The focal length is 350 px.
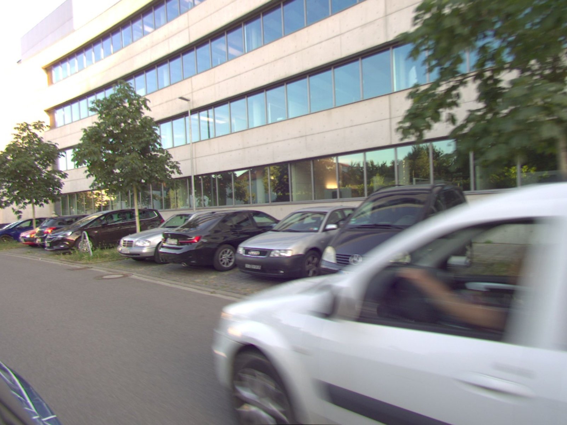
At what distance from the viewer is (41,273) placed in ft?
32.2

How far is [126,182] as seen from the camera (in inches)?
551

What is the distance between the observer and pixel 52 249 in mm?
13852

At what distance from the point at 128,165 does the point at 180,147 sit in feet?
29.2

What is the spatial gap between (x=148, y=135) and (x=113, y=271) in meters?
4.95

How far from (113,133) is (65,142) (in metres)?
19.9

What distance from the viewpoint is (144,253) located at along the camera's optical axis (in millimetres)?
9750

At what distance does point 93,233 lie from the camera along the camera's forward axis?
14100mm

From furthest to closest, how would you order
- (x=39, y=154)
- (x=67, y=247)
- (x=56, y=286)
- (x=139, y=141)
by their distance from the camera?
(x=39, y=154) → (x=67, y=247) → (x=139, y=141) → (x=56, y=286)

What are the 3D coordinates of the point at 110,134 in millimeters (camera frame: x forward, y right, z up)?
(12328, -5999, 2597)

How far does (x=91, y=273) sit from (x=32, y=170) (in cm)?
1173

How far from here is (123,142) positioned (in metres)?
12.6

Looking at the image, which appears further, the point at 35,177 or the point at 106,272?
the point at 35,177

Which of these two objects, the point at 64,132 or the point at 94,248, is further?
the point at 64,132

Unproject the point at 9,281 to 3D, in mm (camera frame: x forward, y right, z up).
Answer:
(8828, -6679, -1617)

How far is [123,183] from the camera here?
504 inches

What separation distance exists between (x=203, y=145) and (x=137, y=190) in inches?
280

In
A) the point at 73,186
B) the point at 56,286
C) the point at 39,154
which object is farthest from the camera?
the point at 73,186

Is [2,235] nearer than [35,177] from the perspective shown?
No

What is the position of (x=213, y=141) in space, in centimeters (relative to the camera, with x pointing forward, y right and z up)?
(1834, -372, 355)

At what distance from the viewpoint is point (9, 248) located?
18.4 m

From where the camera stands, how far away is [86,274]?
31.1ft

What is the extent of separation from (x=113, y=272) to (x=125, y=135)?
515cm
